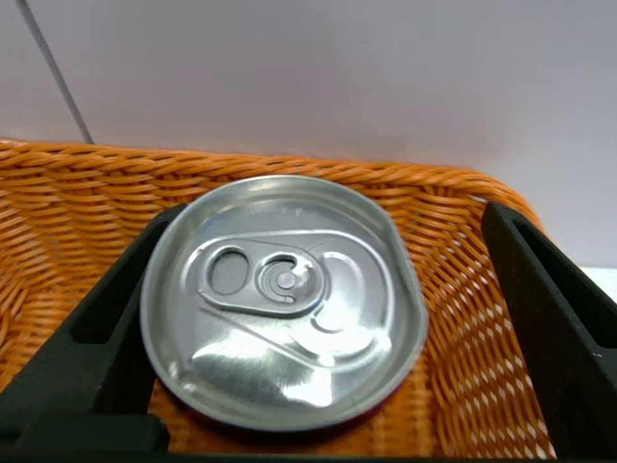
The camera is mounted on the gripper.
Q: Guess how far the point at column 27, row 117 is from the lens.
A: About 183 mm
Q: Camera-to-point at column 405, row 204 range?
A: About 204 mm
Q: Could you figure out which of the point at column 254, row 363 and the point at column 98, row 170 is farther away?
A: The point at column 98, row 170
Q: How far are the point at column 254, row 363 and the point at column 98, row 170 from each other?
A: About 154 mm
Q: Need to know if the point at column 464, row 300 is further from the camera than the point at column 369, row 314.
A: Yes
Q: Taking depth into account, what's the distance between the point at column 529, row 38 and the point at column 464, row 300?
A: About 119 mm
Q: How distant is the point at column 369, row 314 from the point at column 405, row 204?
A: About 132 mm
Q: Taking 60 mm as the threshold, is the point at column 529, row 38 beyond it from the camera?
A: Yes
